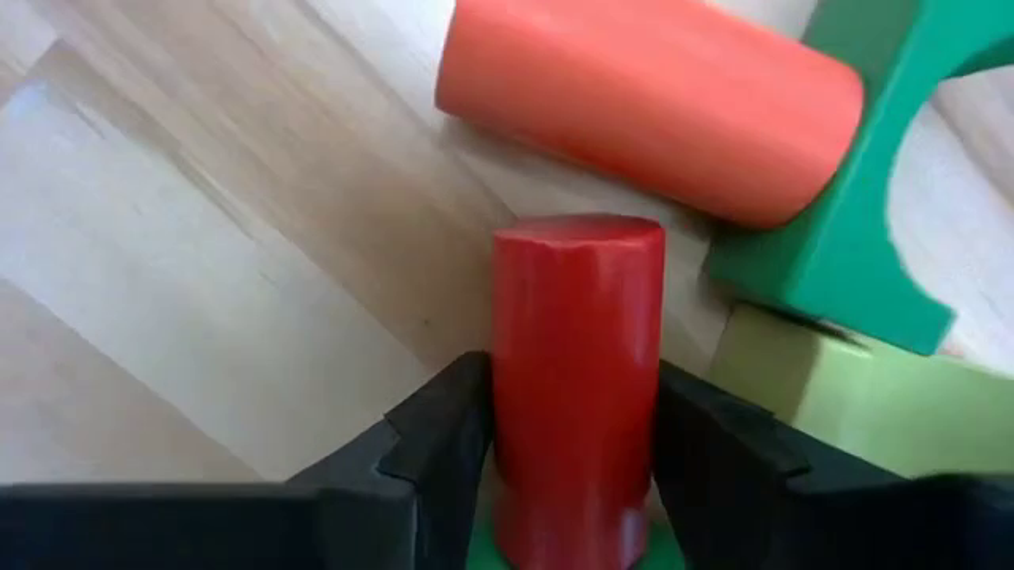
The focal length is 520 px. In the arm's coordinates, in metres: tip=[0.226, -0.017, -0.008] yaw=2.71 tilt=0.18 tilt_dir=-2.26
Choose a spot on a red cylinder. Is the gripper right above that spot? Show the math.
Red cylinder: pixel (574, 364)
Spot straight below the gripper: (565, 374)
Offset right in the image: about -0.002 m
Offset up in the image: about 0.012 m
Image right, in the arm's axes = (cos(yaw), sin(yaw)) = (cos(2.71), sin(2.71)) = (-0.908, 0.418)
Image up, in the arm's axes = (-sin(yaw), cos(yaw)) = (-0.418, -0.908)
Move = offset right * image right + offset up * image up = -0.002 * (-0.908, 0.418) + 0.012 * (-0.418, -0.908) = (-0.003, -0.012) m
Goal = tip + move = (0.226, -0.017) + (-0.003, -0.012) = (0.223, -0.029) m
Length of the move = sqrt((-0.003)^2 + (-0.012)^2) = 0.012 m
Lined up (within 0.02 m)? 0.012 < 0.02, so yes
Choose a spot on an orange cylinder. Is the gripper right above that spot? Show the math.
Orange cylinder: pixel (650, 102)
Spot straight below the gripper: (565, 374)
Offset right in the image: about 0.008 m
Offset up in the image: about 0.051 m
Image right, in the arm's axes = (cos(yaw), sin(yaw)) = (cos(2.71), sin(2.71)) = (-0.908, 0.418)
Image up, in the arm's axes = (-sin(yaw), cos(yaw)) = (-0.418, -0.908)
Move = offset right * image right + offset up * image up = 0.008 * (-0.908, 0.418) + 0.051 * (-0.418, -0.908) = (-0.029, -0.043) m
Goal = tip + move = (0.226, -0.017) + (-0.029, -0.043) = (0.197, -0.060) m
Length of the move = sqrt((-0.029)^2 + (-0.043)^2) = 0.052 m
Lined up (within 0.02 m)? 0.052 >= 0.02, so no
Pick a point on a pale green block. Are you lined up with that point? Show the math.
Pale green block: pixel (864, 402)
Spot straight below the gripper: (565, 374)
Offset right in the image: about 0.048 m
Offset up in the image: about 0.003 m
Image right, in the arm's axes = (cos(yaw), sin(yaw)) = (cos(2.71), sin(2.71)) = (-0.908, 0.418)
Image up, in the arm's axes = (-sin(yaw), cos(yaw)) = (-0.418, -0.908)
Move = offset right * image right + offset up * image up = 0.048 * (-0.908, 0.418) + 0.003 * (-0.418, -0.908) = (-0.045, 0.017) m
Goal = tip + move = (0.226, -0.017) + (-0.045, 0.017) = (0.181, 0.000) m
Length of the move = sqrt((-0.045)^2 + 0.017^2) = 0.048 m
Lined up (within 0.02 m)? 0.048 >= 0.02, so no
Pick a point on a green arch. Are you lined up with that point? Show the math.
Green arch: pixel (883, 173)
Spot straight below the gripper: (565, 374)
Offset right in the image: about 0.045 m
Offset up in the image: about 0.042 m
Image right, in the arm's axes = (cos(yaw), sin(yaw)) = (cos(2.71), sin(2.71)) = (-0.908, 0.418)
Image up, in the arm's axes = (-sin(yaw), cos(yaw)) = (-0.418, -0.908)
Move = offset right * image right + offset up * image up = 0.045 * (-0.908, 0.418) + 0.042 * (-0.418, -0.908) = (-0.058, -0.019) m
Goal = tip + move = (0.226, -0.017) + (-0.058, -0.019) = (0.168, -0.036) m
Length of the move = sqrt((-0.058)^2 + (-0.019)^2) = 0.061 m
Lined up (within 0.02 m)? 0.061 >= 0.02, so no
